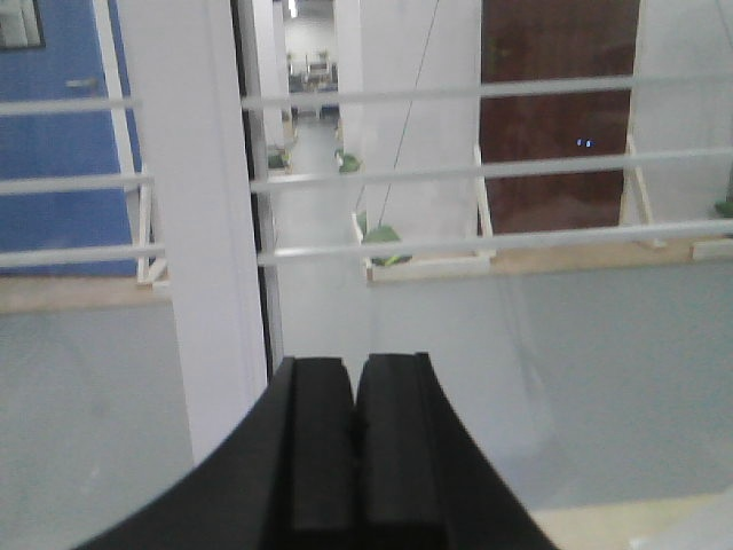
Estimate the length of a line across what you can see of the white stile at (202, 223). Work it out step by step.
Real span ≈ 7.9 cm
Endpoints: (161, 230), (251, 216)
Apparent span = sqrt((251 - 161)^2 + (230 - 216)^2) = 91 px
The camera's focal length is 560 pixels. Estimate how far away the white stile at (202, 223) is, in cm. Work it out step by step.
Distance from the camera = focal length * real span / apparent span = 560 * 7.9 / 91 = 48.6 cm
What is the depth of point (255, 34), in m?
0.474
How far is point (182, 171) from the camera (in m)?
0.483
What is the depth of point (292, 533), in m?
0.075
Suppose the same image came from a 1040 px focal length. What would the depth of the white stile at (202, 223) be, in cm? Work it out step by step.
Distance from the camera = focal length * real span / apparent span = 1040 * 7.9 / 91 = 90.3 cm
